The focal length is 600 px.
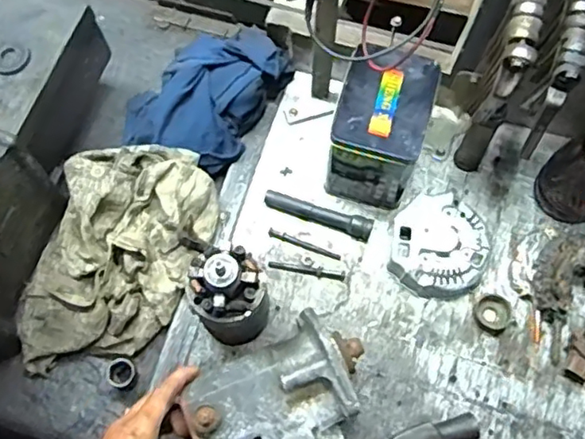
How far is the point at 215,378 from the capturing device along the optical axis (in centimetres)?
55.2

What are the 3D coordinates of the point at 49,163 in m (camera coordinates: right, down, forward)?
(-0.280, -0.065, 0.688)

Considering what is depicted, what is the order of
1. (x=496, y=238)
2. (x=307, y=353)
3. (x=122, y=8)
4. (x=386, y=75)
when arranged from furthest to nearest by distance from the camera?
(x=122, y=8) > (x=496, y=238) > (x=386, y=75) > (x=307, y=353)

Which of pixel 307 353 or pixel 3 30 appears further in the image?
pixel 3 30

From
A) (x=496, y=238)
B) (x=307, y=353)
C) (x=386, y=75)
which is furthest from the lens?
(x=496, y=238)

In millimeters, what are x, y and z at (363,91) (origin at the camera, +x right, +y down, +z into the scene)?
(74, -133, 627)

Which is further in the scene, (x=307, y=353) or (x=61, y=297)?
(x=61, y=297)

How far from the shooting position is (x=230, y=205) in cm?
72.1

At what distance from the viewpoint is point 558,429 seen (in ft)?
2.04

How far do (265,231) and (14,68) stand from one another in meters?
0.32

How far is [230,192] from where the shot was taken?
729 millimetres

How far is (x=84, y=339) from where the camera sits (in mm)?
650

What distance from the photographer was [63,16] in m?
0.68

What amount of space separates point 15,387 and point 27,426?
0.146 feet

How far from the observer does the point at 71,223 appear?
67.3cm

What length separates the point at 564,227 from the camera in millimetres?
704

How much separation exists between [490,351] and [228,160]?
0.38 m

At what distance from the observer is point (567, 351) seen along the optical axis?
64.3cm

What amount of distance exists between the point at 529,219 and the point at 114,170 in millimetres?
482

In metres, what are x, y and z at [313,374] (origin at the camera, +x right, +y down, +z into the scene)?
(0.019, 0.142, 0.543)

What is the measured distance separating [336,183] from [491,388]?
286mm

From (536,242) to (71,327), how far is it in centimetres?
52.4

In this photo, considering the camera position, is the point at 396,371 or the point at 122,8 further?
the point at 122,8
